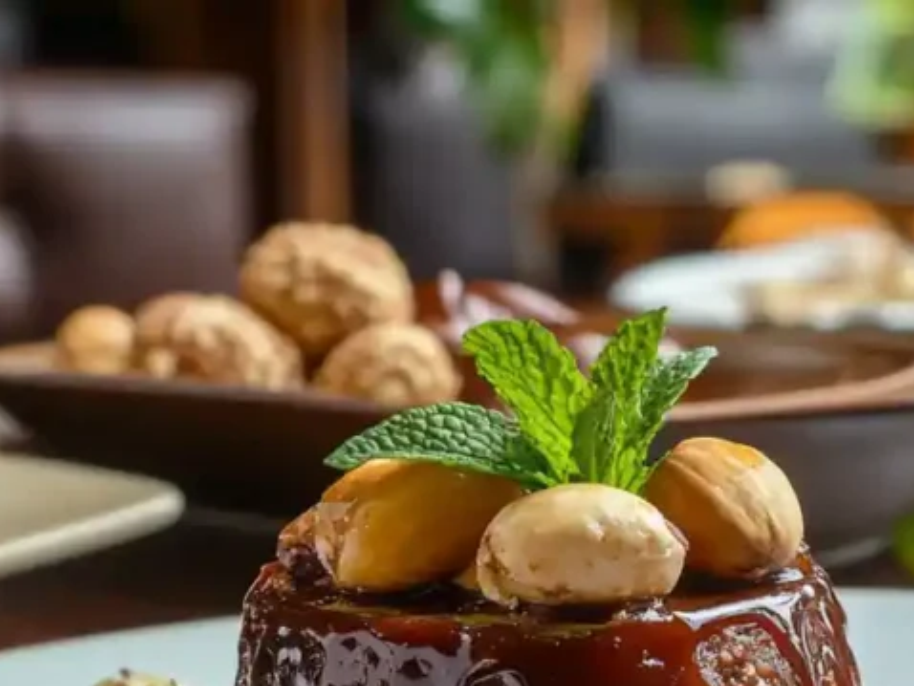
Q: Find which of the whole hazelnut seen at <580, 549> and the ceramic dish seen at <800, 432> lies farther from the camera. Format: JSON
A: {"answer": "ceramic dish"}
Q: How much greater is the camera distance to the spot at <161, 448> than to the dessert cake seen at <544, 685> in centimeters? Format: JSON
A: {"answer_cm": 18}
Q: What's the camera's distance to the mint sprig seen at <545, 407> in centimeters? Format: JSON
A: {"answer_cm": 43}
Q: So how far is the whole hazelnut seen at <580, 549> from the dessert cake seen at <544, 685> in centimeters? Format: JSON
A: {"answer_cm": 2}
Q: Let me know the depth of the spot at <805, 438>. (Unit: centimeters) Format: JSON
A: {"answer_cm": 56}
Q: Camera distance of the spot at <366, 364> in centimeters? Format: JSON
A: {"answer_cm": 61}
